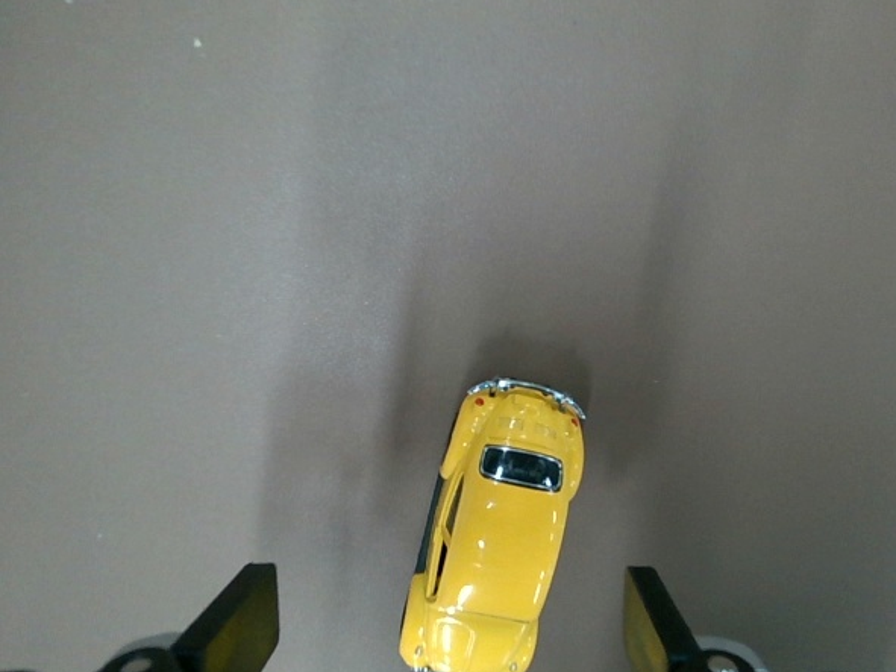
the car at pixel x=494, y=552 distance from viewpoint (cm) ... 18.1
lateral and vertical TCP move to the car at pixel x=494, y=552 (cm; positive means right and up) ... +1.2, +0.1
